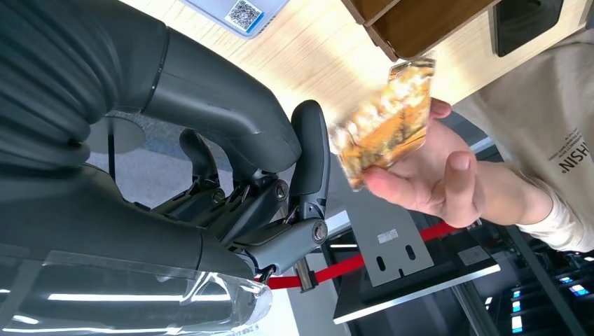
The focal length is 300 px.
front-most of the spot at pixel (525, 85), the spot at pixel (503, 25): the spot at pixel (503, 25)
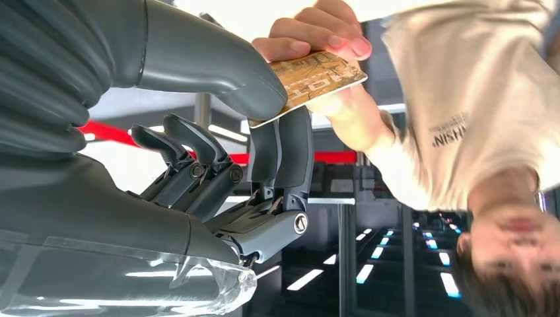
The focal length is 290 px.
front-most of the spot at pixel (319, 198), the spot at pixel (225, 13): the spot at pixel (225, 13)
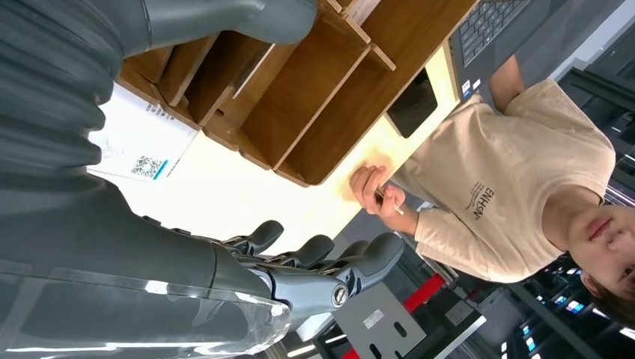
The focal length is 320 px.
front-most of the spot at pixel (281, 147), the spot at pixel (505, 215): the spot at pixel (281, 147)
